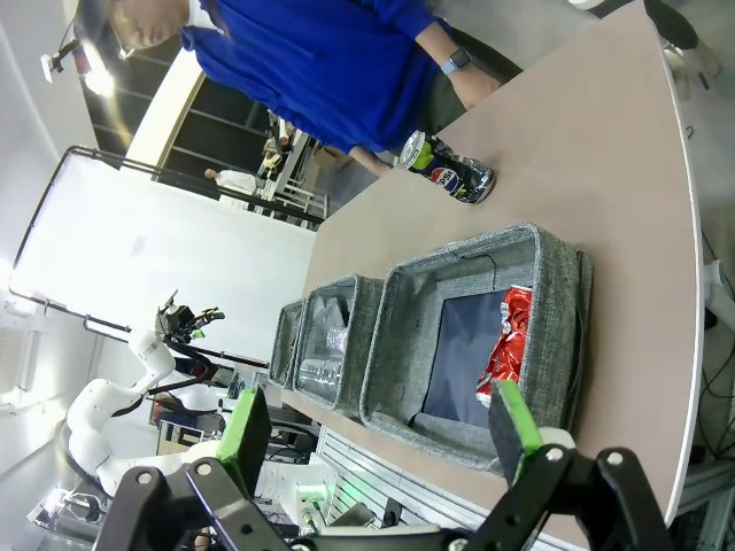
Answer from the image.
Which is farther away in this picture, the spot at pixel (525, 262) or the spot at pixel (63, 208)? the spot at pixel (63, 208)
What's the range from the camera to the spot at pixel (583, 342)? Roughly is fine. 33 cm
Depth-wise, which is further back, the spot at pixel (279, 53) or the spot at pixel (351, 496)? the spot at pixel (351, 496)
